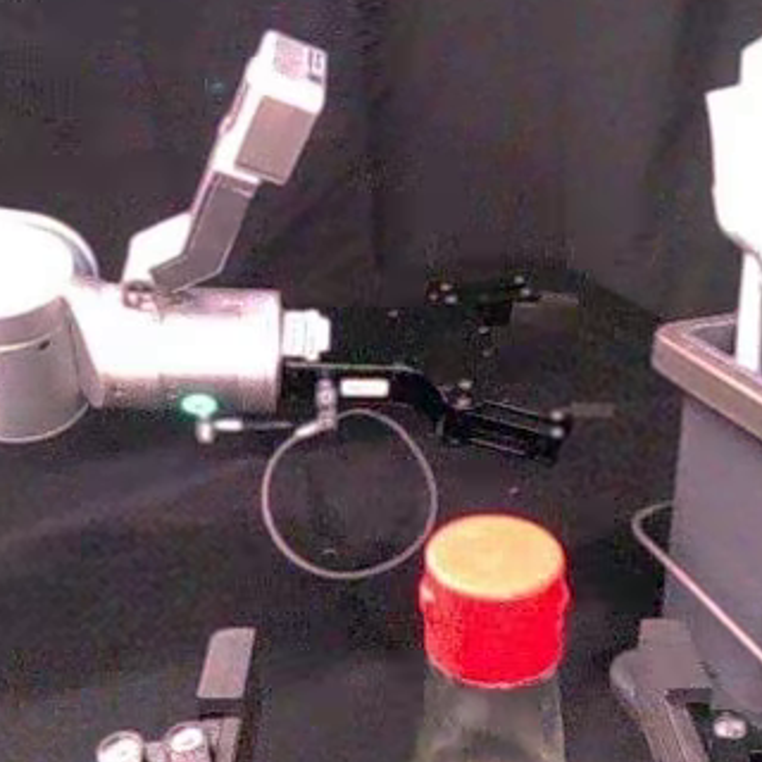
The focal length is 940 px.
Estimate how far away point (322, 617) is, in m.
0.432
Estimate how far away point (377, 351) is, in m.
0.430
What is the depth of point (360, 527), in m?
0.494
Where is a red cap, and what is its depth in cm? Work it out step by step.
Position in the image: (494, 594)
Opposite edges: (494, 515), (494, 684)
Size in the image = 684 − 515 = 169 px
True size ≈ 3.4 cm
Distance from the camera = focal length × true size / size in the image = 940 × 3.4 / 169 = 18.9 cm
